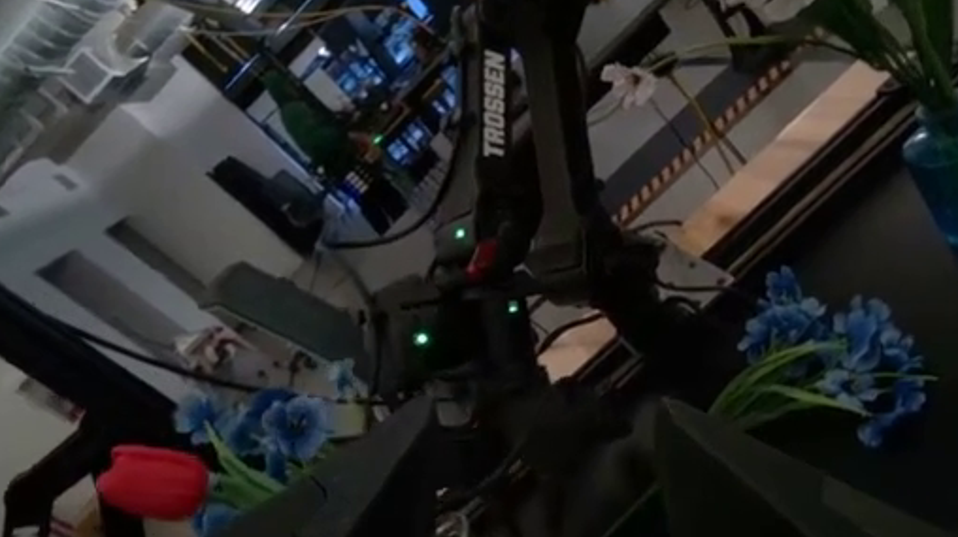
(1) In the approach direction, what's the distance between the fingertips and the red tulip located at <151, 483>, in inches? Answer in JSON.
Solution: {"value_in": 5.1}
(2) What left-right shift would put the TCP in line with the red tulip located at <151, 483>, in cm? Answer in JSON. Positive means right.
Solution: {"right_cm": -16.2}
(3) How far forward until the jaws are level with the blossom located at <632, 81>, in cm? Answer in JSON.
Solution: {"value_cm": 26.4}
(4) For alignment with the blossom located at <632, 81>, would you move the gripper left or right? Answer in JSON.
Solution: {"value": "right"}
